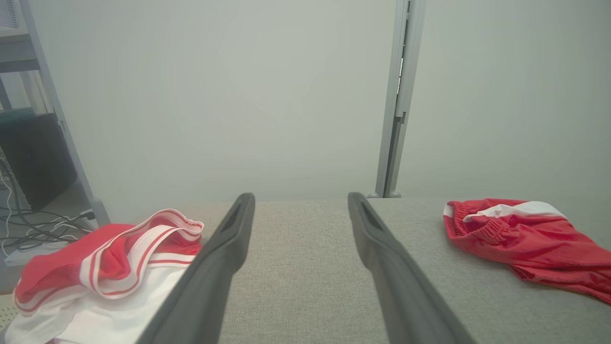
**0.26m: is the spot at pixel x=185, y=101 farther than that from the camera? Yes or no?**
Yes.

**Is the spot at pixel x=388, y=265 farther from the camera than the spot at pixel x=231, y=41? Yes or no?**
No.

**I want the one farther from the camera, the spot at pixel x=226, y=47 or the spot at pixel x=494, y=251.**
The farther one is the spot at pixel x=226, y=47.

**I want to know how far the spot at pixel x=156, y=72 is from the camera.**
0.601m, roughly.

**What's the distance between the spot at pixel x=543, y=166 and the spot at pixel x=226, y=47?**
Estimated: 1.038m.

